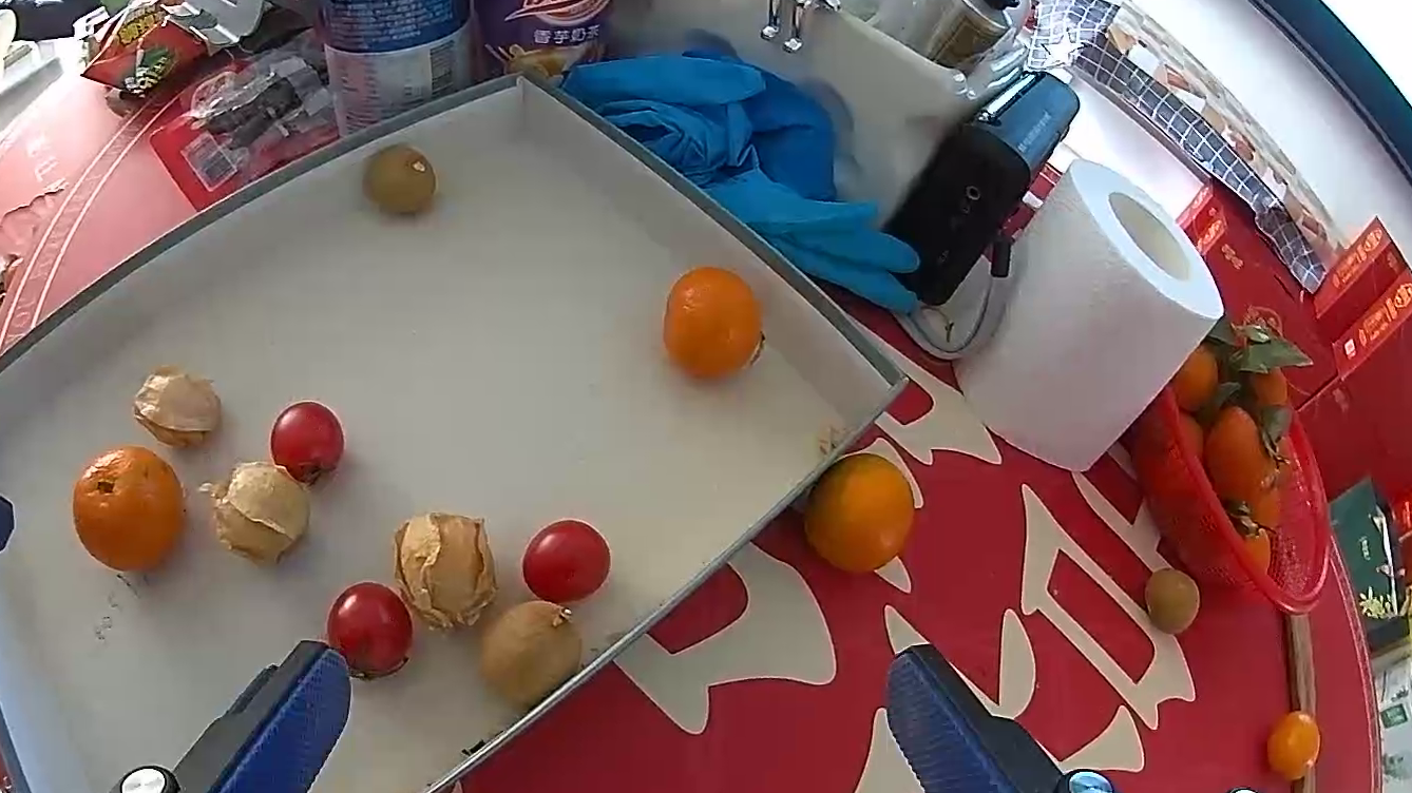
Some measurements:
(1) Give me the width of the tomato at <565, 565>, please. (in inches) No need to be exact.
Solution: Approximately 1 in.
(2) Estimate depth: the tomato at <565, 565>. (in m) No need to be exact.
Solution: Approximately 0.17 m.
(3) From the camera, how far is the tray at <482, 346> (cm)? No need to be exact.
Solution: Approximately 22 cm.
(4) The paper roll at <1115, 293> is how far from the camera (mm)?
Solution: Approximately 160 mm.
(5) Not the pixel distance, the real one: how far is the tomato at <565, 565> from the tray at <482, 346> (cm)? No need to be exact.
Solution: Approximately 9 cm.
